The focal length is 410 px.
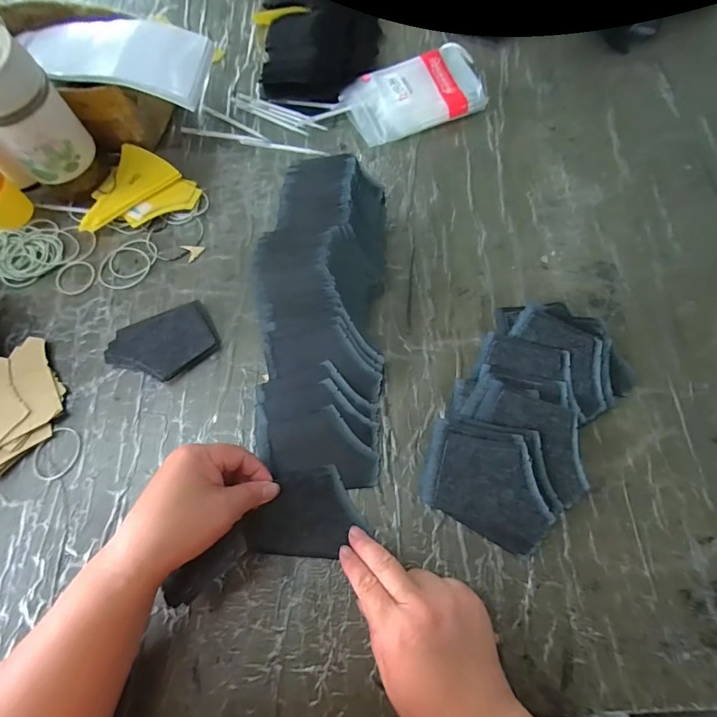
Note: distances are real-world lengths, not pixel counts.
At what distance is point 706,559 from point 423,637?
25.3 cm

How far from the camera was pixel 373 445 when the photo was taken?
377 mm

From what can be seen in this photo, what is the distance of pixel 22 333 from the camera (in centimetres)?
42.7

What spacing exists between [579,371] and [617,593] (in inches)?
7.27

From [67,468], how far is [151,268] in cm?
21.9

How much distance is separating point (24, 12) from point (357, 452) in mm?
651

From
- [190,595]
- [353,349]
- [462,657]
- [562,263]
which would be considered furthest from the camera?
[562,263]

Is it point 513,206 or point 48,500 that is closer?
point 48,500

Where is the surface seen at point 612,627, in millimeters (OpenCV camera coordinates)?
(199, 210, 320)

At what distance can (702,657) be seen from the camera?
0.312m

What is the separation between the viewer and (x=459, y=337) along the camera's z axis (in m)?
0.419

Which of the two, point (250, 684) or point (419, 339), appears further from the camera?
point (419, 339)

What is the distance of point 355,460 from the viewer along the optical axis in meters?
0.372

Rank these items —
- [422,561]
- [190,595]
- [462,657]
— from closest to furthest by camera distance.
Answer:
[462,657] → [190,595] → [422,561]

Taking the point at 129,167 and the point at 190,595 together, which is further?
the point at 129,167

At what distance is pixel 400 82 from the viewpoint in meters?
0.509

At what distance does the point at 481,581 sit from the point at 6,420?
17.41 inches

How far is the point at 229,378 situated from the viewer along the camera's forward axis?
1.340 feet

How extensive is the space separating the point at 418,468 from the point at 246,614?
0.184 m

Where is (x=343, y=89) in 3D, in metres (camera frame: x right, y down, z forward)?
(-0.020, -0.346, 0.527)

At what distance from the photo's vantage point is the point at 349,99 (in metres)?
0.522

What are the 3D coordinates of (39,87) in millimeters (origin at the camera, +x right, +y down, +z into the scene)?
(-299, -254, 385)

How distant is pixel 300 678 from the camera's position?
0.313m
